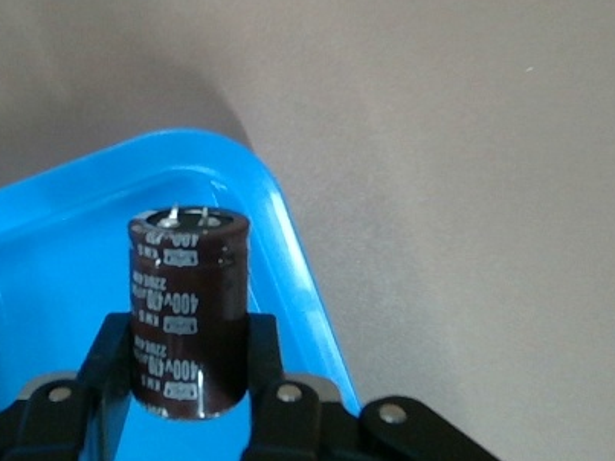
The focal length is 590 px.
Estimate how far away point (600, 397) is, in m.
0.26
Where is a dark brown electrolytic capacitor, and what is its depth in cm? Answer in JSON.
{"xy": [188, 252], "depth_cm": 13.3}
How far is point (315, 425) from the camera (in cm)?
10.8
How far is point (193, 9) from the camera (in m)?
0.21
